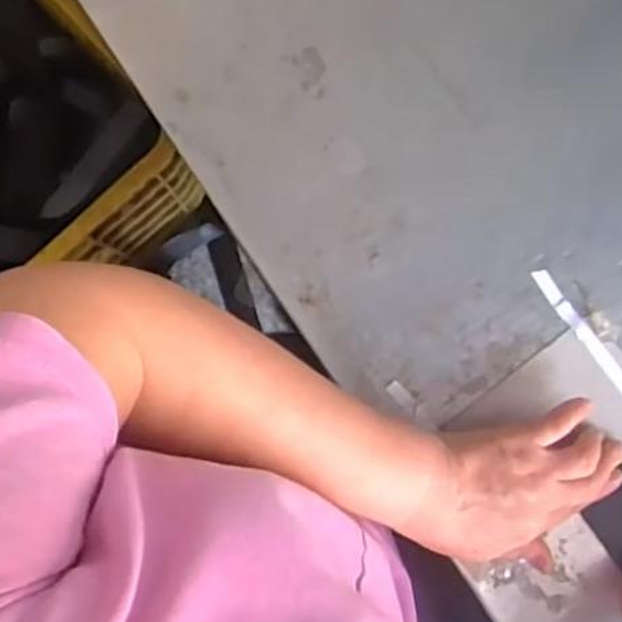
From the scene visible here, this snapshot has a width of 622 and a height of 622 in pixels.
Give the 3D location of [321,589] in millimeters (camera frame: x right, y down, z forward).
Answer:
(4, 102, 271)

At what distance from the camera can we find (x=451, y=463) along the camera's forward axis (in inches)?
16.16

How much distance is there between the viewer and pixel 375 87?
1.545 feet

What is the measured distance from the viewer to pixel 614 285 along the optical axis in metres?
0.468

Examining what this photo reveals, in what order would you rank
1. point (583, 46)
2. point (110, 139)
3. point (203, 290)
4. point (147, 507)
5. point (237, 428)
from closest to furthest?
point (147, 507), point (237, 428), point (583, 46), point (110, 139), point (203, 290)

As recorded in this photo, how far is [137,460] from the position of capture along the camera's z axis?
28.5cm

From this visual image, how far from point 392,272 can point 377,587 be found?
0.618 ft

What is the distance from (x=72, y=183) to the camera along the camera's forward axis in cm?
77.9

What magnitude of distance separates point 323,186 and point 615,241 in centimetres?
18.7

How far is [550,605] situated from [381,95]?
0.335 m

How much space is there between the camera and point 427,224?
0.467 meters

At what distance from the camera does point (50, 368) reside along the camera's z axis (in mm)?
251

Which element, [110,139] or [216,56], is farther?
[110,139]

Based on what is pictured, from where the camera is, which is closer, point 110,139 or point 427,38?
point 427,38

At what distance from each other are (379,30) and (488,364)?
218mm

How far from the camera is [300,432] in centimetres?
36.5

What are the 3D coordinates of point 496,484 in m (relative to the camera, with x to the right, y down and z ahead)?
(0.104, 0.097, 0.410)

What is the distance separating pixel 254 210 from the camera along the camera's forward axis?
18.36 inches

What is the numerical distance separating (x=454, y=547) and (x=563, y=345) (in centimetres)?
14.6

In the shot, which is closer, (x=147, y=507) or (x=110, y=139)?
(x=147, y=507)

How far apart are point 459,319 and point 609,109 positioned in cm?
16.0

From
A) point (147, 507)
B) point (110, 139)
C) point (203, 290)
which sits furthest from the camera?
point (203, 290)

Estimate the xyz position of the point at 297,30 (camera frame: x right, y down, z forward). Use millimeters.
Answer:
(-8, -173, 476)
